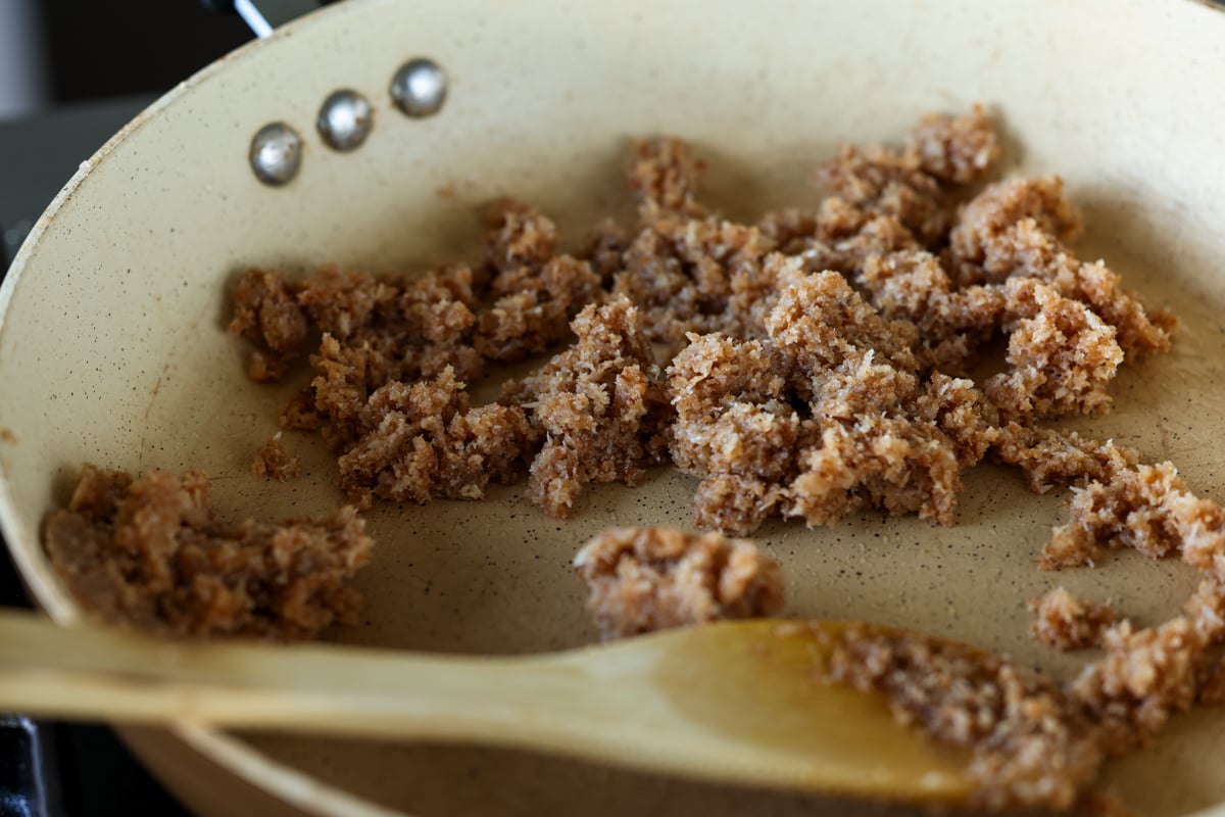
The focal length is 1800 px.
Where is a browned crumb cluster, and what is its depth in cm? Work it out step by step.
Location: (739, 342)
Endpoints: (261, 379), (1165, 320)
Size in pixels = sqrt((1165 - 261)^2 + (379 - 320)^2) = 906 px
True size ≈ 17.5 cm
Distance = focal length * true size / size in pixels = 1800 * 17.5 / 906 = 34.8 cm
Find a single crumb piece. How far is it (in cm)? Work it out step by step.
Location: (201, 560)
Endpoints: (47, 533), (360, 596)
Size in pixels = sqrt((360 - 47)^2 + (596 - 533)^2) = 319 px
True size ≈ 5.4 cm
Distance = focal length * true size / size in pixels = 1800 * 5.4 / 319 = 30.5 cm
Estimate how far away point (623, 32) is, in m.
0.387
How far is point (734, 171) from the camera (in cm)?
39.9
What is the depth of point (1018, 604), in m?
0.320
